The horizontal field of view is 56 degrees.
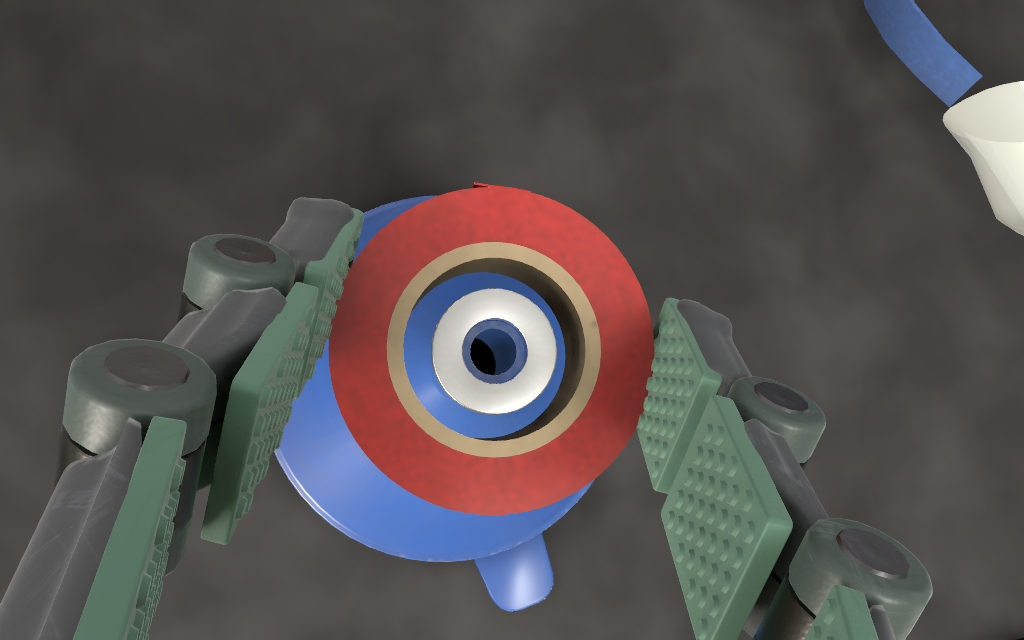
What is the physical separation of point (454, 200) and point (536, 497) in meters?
0.058

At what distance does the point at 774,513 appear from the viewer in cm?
12.2

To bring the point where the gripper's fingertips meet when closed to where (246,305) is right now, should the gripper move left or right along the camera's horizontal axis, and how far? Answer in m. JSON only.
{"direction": "left", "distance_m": 0.035}

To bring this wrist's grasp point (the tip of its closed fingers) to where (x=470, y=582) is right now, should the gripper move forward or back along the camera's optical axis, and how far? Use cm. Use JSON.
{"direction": "forward", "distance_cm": 13.2}

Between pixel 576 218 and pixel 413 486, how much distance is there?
60mm

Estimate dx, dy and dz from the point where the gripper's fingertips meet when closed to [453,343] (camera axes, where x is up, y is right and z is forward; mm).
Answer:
(2, -9, 10)

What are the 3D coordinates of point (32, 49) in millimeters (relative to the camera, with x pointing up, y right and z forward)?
(84, -149, 298)

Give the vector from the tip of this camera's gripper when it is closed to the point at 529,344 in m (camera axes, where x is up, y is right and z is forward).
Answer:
(0.001, 0.005, 0.012)

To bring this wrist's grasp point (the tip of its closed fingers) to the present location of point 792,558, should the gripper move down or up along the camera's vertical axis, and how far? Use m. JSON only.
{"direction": "down", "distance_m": 0.026}

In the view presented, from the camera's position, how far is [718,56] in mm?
331

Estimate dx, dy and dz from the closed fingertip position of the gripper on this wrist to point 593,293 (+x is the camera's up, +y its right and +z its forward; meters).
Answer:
(0.011, 0.018, 0.014)

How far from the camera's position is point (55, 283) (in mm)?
293

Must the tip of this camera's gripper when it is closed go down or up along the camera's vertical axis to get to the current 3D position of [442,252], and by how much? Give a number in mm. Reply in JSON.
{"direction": "up", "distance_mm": 19}

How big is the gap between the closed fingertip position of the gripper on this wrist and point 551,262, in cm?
2.4

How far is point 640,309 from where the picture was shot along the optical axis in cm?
18.6

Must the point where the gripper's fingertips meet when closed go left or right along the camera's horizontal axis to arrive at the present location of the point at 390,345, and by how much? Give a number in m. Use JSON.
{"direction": "left", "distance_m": 0.020}

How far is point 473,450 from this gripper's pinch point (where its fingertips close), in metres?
0.021

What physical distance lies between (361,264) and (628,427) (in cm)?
5.9

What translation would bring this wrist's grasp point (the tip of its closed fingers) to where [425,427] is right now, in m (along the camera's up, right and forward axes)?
(-0.014, -0.014, 0.007)

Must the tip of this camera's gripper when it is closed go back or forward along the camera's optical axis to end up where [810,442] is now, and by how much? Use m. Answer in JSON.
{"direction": "back", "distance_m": 0.019}
